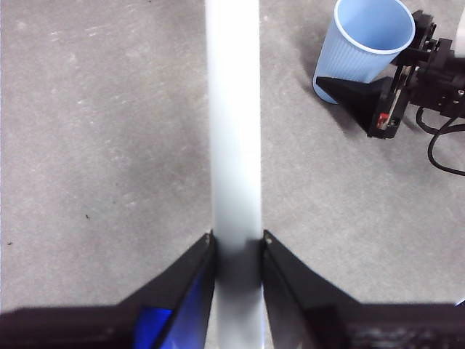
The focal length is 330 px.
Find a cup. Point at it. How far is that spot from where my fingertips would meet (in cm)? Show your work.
Where the fingertips would meet: at (237, 241), depth ~ 13.3 cm
Cup: at (368, 30), depth ~ 37.0 cm
Ahead = object depth - fingertip depth = 37.0 - 13.3 = 23.7 cm
Right of the fingertips ~ 14.6 cm
Down from the fingertips ~ -18.8 cm
Straight-line distance = sqrt(ahead**2 + right**2 + down**2) = sqrt(23.7**2 + 14.6**2 + (-18.8)**2) = 33.6 cm
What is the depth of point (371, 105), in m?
0.346
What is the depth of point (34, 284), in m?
0.304
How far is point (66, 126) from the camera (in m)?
0.365
